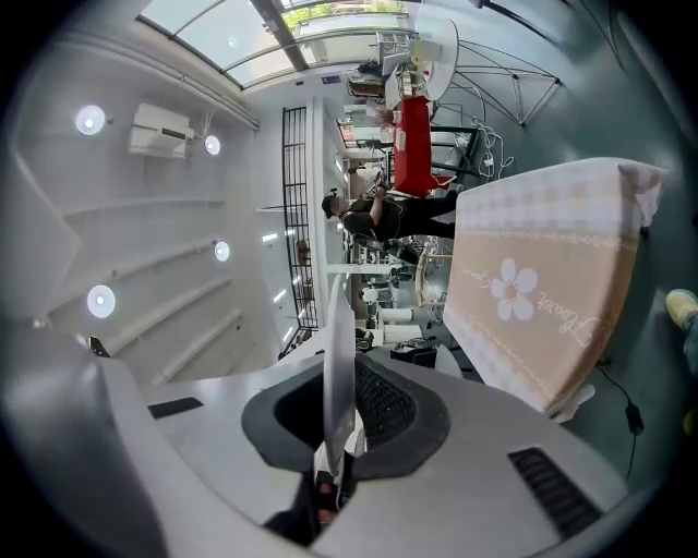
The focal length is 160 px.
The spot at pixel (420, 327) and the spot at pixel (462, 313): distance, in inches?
Approx. 99.9 inches.
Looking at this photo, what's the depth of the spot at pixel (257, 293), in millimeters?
Approx. 6091 millimeters.
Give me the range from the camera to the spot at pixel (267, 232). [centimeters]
Approx. 653.0 centimeters.
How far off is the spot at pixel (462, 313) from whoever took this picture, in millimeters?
Approx. 594 millimeters.
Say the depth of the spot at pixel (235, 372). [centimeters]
Approx. 513.4 centimeters.
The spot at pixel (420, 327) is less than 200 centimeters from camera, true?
No.
